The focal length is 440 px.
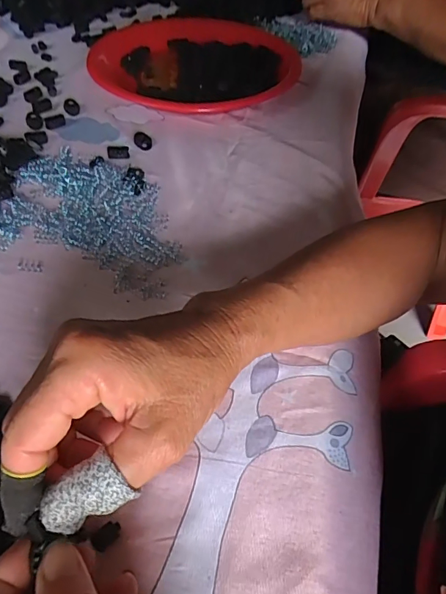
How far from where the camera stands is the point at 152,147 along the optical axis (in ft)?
1.500

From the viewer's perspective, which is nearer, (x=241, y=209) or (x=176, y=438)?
(x=176, y=438)

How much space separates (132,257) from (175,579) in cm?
22.8

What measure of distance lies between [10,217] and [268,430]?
28.0cm

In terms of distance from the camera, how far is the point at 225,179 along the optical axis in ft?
1.414

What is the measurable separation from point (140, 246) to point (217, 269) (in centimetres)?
6.7

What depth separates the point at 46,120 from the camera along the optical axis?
1.559 ft

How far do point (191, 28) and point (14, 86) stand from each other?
25.9 cm

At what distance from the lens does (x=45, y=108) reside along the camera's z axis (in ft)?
1.624

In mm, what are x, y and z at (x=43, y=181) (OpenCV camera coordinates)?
(-170, -109, 408)

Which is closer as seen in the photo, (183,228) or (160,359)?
(160,359)

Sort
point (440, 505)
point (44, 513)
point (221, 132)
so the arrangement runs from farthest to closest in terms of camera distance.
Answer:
point (221, 132), point (440, 505), point (44, 513)

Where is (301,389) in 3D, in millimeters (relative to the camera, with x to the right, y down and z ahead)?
(51, 61, 287)

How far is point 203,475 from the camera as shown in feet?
0.799

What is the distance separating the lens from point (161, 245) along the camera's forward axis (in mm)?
363

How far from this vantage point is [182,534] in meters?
0.225

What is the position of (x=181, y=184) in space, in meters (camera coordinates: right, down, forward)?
(-0.040, -0.107, 0.420)

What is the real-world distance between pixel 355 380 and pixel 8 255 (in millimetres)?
284

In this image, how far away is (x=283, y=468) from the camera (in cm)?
25.1

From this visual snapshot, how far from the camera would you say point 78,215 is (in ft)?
1.232

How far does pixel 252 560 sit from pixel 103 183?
334 millimetres

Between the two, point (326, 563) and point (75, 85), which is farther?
point (75, 85)

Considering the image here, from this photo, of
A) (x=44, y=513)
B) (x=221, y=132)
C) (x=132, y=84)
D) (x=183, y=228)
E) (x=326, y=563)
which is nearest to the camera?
(x=44, y=513)
